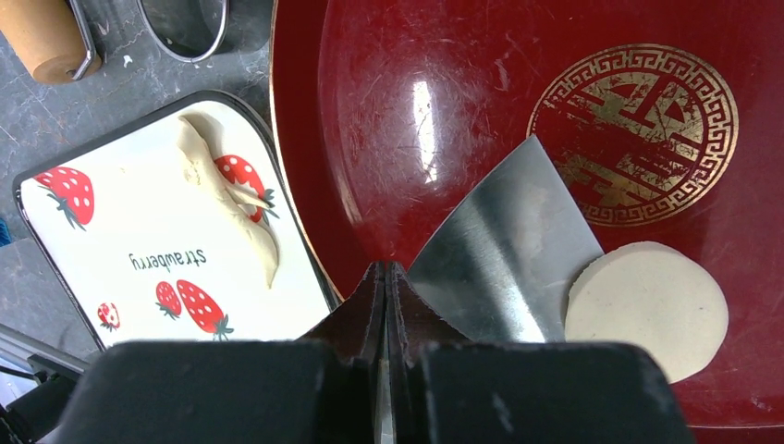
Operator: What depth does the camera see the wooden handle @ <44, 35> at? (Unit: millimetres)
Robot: 241
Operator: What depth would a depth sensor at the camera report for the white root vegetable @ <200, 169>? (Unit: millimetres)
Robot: 248
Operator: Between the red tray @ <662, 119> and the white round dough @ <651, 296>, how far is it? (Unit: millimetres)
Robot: 65
